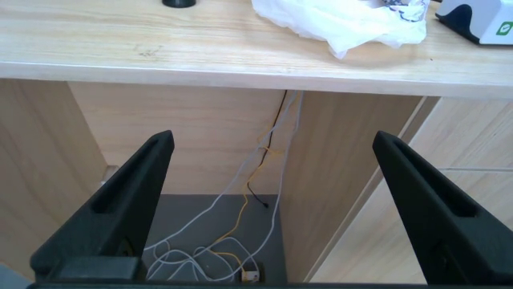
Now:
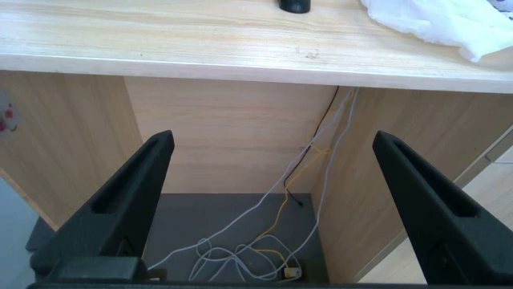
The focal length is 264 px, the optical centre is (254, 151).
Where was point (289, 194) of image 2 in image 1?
[252, 195]
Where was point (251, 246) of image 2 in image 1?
[210, 249]
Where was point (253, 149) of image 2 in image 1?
[210, 150]
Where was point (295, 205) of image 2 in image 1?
[259, 207]
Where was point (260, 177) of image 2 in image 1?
[222, 178]
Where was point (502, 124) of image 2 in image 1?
[397, 125]
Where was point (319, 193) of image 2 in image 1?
[282, 195]
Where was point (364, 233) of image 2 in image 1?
[309, 237]
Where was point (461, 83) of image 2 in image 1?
[324, 80]
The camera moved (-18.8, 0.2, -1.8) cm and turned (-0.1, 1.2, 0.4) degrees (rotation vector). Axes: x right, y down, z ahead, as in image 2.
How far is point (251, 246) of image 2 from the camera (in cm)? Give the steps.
Same point in image 1: (210, 249)
Lens distortion: small
With the camera's turn undone = (210, 249) rotated by (0.1, -1.2, -0.4) degrees = (205, 249)
Disparity in x = 205 - 251 = -46 px
Pixels from centre = 205 - 254 = -49 px
Depth = (focal length * move right - pixels from centre * move ahead) / disparity = (264 * (-18.8) - (-49) * (-1.8)) / (-46) = (-4963.2 - 88.2) / (-46) = -5051.4 / (-46) = 109.8 cm
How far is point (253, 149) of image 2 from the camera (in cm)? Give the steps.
Same point in image 1: (210, 150)
Lens distortion: small
With the camera's turn undone = (210, 150) rotated by (0.1, -1.2, -0.4) degrees = (204, 150)
Disparity in x = 204 - 253 = -49 px
Pixels from centre = 204 - 254 = -50 px
Depth = (focal length * move right - pixels from centre * move ahead) / disparity = (264 * (-18.8) - (-50) * (-1.8)) / (-49) = (-4963.2 - 90) / (-49) = -5053.2 / (-49) = 103.1 cm
